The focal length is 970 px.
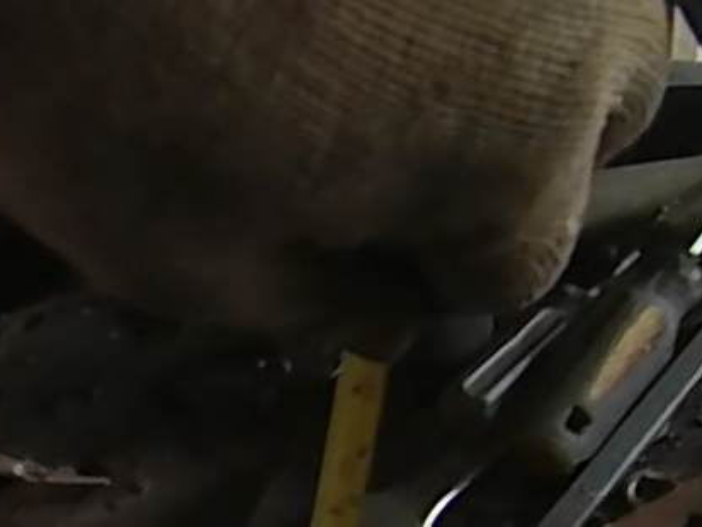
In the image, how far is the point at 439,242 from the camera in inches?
5.08

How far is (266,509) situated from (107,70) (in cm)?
26.0

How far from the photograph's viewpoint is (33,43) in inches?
3.91

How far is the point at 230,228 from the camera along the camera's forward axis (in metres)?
0.118

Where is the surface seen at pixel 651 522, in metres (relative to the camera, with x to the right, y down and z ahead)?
(0.088, 0.076, 0.285)

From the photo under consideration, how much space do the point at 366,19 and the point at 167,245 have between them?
3.8 centimetres

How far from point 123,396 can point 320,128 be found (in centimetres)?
33.5

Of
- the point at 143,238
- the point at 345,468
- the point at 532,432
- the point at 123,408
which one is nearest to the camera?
the point at 143,238

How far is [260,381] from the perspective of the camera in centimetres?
40.7

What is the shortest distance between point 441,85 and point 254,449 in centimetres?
28.4

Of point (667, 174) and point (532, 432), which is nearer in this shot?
point (532, 432)

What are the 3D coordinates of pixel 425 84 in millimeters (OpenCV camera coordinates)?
(8, -20, 109)

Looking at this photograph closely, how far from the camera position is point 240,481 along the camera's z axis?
0.364 metres

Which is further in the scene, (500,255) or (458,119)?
(500,255)

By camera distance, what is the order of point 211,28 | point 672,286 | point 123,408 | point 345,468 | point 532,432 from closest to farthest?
1. point 211,28
2. point 345,468
3. point 532,432
4. point 672,286
5. point 123,408

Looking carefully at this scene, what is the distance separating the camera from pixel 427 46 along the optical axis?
10.8cm

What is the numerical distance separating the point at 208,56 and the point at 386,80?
0.020 metres

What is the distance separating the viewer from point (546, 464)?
319 millimetres

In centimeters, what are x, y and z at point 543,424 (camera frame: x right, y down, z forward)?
(6.3, 5.3, 32.0)

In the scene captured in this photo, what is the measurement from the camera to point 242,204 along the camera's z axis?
11.4cm

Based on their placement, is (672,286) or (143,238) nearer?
(143,238)

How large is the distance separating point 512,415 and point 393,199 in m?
0.223

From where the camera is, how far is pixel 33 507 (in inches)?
14.34
